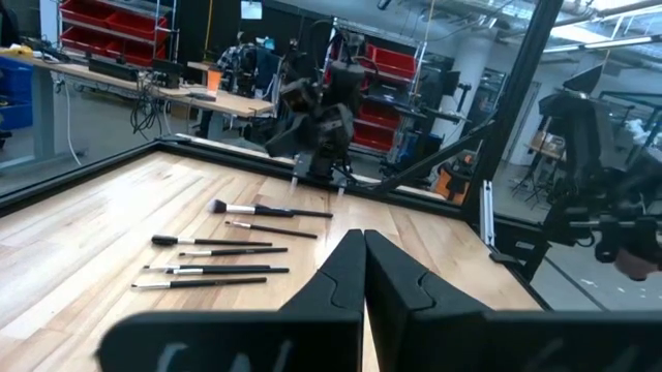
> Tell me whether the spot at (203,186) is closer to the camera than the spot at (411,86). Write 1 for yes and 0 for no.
1
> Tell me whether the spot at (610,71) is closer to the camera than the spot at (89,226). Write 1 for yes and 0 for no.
0
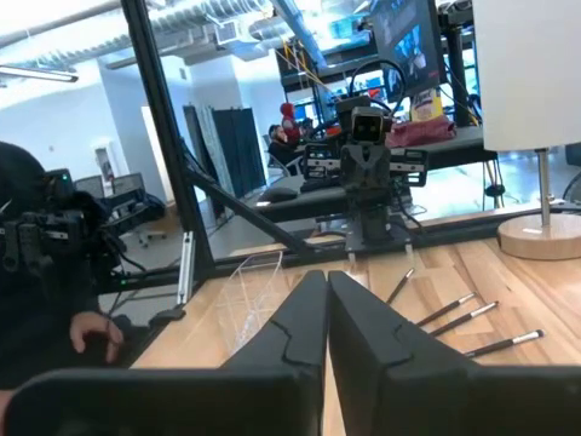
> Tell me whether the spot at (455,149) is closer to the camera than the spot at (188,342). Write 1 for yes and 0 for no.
0
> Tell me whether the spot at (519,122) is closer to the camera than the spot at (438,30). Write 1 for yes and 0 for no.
1
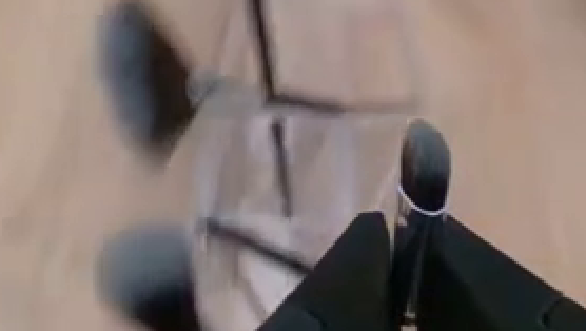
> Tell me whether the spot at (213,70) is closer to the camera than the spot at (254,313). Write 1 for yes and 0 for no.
0
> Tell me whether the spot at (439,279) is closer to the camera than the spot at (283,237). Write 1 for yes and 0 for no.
1
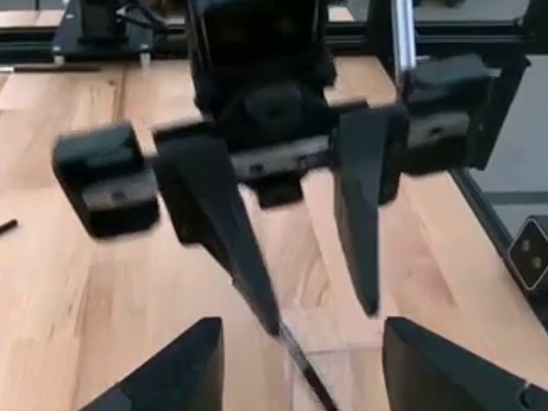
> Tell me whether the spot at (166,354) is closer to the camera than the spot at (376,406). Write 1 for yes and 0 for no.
1
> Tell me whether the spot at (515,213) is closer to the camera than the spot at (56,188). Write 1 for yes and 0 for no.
0
